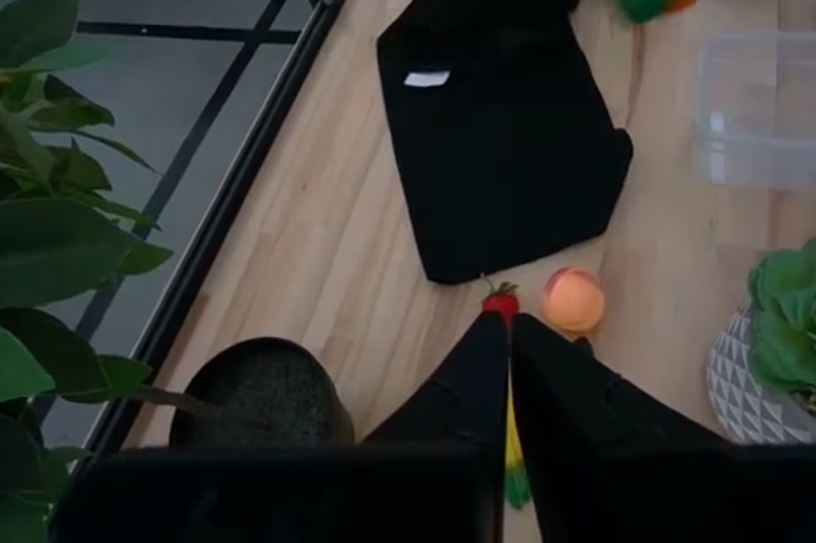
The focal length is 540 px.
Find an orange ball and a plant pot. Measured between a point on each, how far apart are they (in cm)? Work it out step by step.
Orange ball: pixel (574, 296), depth ≈ 42.5 cm
Plant pot: pixel (263, 379), depth ≈ 39.7 cm
Difference in the image plane ≈ 24.3 cm
Depth difference = 42.5 - 39.7 = 2.8 cm
Straight-line distance = √(difference in the image plane² + depth difference²) = √(24.3² + 2.8²) = 24.5 cm
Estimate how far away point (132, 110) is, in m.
2.030
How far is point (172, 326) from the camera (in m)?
0.524
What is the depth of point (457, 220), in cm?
52.7
